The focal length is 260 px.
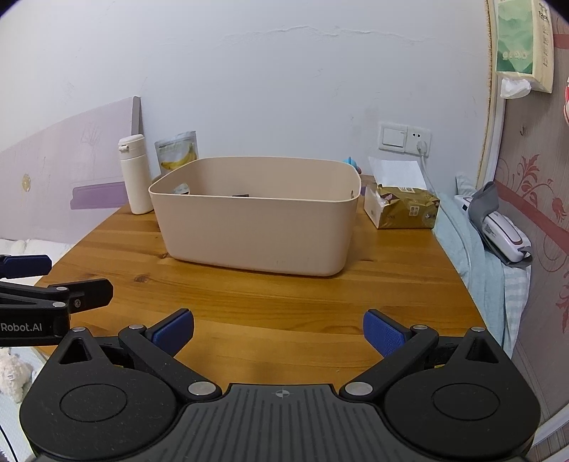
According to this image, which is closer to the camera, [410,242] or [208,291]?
[208,291]

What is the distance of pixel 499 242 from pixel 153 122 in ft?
3.527

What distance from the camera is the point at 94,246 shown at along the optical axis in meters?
0.439

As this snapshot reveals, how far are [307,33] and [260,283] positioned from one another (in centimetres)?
71.0

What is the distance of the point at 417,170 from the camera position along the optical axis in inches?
20.11

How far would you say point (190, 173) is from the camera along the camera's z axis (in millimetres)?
460

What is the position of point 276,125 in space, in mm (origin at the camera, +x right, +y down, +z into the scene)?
(-19, -376, 743)

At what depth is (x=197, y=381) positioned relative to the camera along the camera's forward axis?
0.060 metres

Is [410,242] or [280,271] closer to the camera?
[280,271]

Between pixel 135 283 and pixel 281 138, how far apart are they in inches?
23.86

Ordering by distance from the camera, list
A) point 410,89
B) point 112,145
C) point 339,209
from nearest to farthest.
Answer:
point 339,209 → point 410,89 → point 112,145

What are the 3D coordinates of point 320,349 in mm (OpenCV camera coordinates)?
(39, 104, 264)

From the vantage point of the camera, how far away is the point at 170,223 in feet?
1.126

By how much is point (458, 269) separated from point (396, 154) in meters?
0.450

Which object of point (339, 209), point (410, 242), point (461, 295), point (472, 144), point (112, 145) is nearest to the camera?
point (339, 209)

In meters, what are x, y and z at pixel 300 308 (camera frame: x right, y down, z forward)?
(0.022, 0.070, 0.315)

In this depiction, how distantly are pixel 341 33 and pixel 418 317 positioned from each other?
754mm

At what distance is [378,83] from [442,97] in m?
0.215

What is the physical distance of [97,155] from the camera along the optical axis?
742 millimetres

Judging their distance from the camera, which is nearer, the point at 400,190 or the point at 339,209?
the point at 339,209

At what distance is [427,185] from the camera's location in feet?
2.540

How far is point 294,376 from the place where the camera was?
0.235 m

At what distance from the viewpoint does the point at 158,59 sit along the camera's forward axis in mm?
630
